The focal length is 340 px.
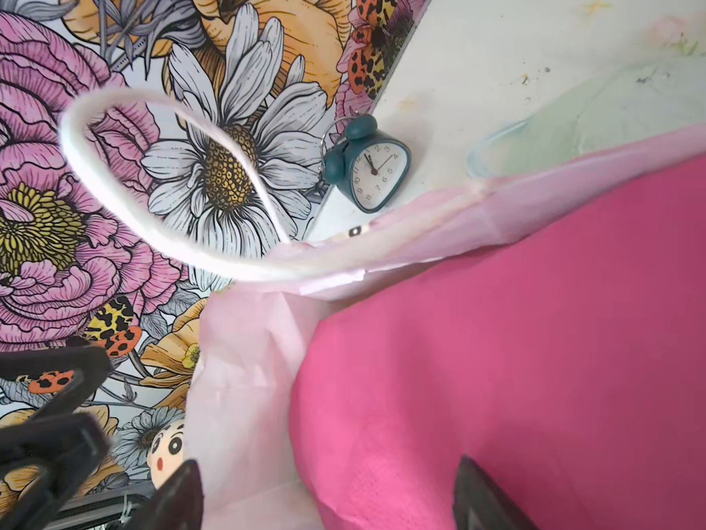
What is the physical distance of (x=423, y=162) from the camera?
0.420m

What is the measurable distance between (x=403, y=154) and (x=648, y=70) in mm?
223

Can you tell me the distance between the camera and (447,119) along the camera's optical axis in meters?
0.415

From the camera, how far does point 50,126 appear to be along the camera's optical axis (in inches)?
11.78

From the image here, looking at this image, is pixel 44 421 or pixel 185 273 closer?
pixel 44 421

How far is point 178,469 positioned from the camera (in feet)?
0.263

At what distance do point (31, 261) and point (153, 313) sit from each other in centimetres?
14.7

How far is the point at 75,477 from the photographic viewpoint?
98 millimetres

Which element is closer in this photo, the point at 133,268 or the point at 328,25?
the point at 133,268

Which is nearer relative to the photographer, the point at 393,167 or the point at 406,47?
the point at 393,167

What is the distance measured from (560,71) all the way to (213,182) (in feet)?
1.297

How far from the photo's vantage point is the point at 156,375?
0.493m

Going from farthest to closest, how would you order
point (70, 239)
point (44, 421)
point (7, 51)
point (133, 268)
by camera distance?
point (133, 268)
point (70, 239)
point (7, 51)
point (44, 421)

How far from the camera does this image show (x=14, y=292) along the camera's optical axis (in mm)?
332

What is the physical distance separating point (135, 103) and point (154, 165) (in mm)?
60

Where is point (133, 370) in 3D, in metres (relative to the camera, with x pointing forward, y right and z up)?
(0.461, -0.317, -0.141)

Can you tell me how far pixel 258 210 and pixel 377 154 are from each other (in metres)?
0.189

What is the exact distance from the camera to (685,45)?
1.016ft

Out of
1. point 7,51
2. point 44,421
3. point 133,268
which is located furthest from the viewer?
point 133,268

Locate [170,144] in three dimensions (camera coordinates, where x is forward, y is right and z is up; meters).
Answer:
(0.376, -0.208, 0.126)

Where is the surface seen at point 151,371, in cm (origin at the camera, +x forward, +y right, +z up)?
(48.3, -30.2, -14.9)

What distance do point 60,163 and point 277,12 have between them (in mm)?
277

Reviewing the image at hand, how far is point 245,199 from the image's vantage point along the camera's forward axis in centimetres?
46.8
